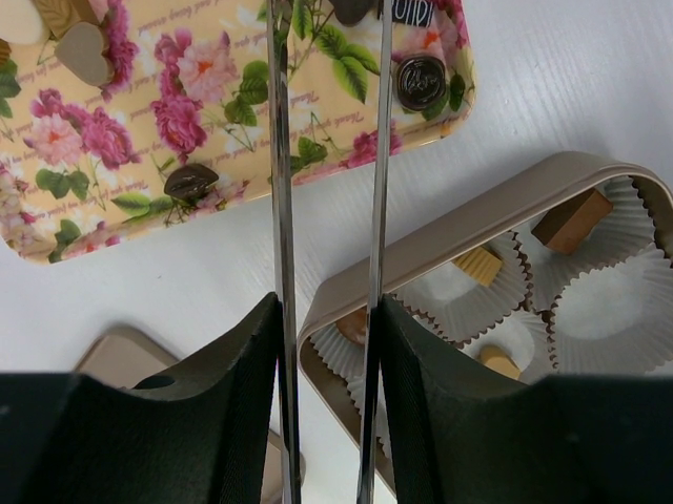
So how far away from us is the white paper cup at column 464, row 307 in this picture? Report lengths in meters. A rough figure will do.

0.24 m

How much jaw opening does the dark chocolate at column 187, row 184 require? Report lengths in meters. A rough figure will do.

0.02 m

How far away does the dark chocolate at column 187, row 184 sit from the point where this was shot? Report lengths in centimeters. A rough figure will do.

24 cm

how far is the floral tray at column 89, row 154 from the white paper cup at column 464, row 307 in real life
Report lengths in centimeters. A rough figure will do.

24 cm

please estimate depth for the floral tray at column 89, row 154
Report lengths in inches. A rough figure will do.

10 in

